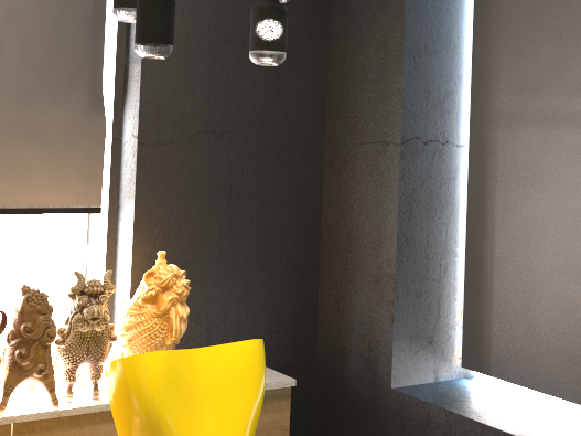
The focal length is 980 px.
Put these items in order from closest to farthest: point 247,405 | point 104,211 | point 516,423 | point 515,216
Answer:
point 247,405
point 516,423
point 515,216
point 104,211

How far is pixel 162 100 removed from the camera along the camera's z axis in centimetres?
490

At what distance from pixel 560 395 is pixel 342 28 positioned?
2.20 metres

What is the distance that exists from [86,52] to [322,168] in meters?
1.43

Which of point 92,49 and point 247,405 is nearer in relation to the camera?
point 247,405

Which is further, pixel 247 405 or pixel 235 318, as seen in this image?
pixel 235 318

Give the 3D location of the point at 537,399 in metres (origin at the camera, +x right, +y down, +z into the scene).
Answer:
(1.20, 0.87, 4.82)

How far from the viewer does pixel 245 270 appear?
524 cm

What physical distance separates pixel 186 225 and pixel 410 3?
160 cm

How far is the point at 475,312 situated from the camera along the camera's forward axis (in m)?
5.04

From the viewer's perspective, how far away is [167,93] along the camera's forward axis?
4.91 metres

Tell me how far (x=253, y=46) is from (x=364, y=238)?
2.14 metres

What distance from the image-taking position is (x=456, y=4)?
497 centimetres

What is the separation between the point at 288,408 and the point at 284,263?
0.79 metres

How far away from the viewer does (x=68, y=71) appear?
486 cm

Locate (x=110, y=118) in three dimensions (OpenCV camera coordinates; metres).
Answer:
(-0.92, -0.51, 5.02)

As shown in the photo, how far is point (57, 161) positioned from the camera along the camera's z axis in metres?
4.87

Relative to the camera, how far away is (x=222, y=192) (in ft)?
16.8

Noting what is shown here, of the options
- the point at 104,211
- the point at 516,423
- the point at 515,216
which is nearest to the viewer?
the point at 516,423

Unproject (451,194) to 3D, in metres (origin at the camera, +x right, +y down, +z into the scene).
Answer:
(0.84, -0.12, 5.05)

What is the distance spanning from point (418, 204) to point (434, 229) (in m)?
0.17

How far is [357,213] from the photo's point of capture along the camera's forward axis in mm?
5172
